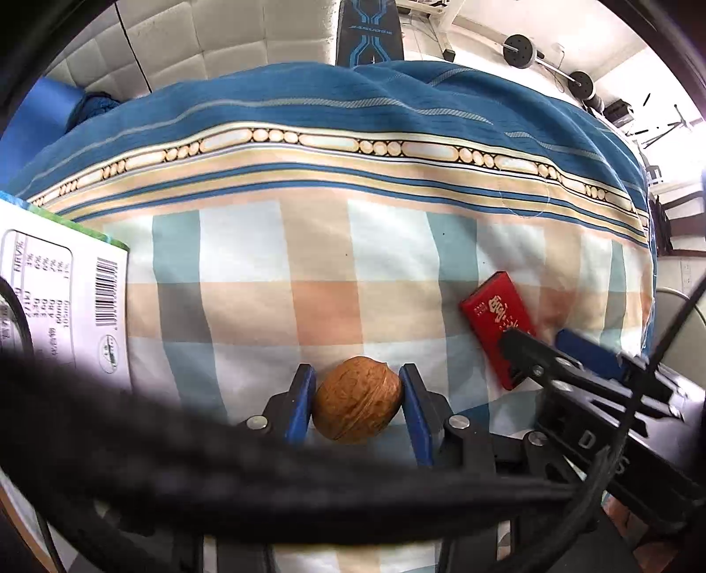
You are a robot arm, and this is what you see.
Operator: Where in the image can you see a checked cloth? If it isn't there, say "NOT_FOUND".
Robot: (273, 309)
